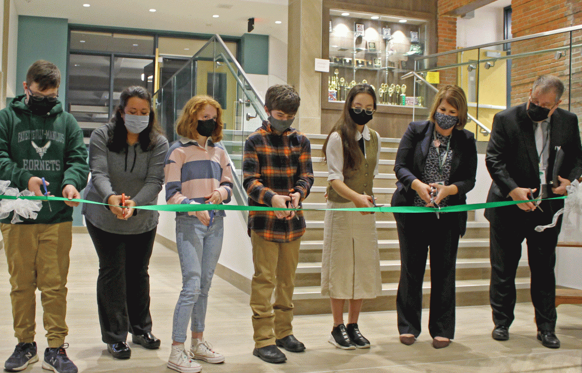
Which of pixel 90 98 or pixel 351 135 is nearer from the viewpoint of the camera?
pixel 351 135

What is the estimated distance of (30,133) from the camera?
252 cm

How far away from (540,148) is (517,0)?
7.20 meters

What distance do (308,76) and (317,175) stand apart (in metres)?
2.81

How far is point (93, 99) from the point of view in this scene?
1184 centimetres

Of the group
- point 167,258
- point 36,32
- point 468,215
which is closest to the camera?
point 468,215

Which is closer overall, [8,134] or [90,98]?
[8,134]

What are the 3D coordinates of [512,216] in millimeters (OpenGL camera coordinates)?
(1367, -185, -3250)

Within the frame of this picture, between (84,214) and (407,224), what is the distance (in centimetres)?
179

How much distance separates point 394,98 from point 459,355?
558cm

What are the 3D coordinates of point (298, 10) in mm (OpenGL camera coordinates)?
(109, 2505, -7515)

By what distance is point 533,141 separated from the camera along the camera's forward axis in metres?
3.23

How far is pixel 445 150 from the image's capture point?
3086mm

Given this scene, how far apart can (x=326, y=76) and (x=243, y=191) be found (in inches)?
137

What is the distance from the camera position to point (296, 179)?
289cm

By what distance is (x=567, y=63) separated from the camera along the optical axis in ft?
17.3

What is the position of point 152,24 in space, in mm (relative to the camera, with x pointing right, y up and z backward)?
(-3081, 3618, -11734)

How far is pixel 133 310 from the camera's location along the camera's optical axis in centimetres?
302

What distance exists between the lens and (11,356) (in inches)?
99.5

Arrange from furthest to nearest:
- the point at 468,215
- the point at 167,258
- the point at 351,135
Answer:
the point at 167,258
the point at 468,215
the point at 351,135

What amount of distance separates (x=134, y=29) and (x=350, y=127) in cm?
1040

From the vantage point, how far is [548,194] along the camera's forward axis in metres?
3.26

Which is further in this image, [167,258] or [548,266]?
[167,258]
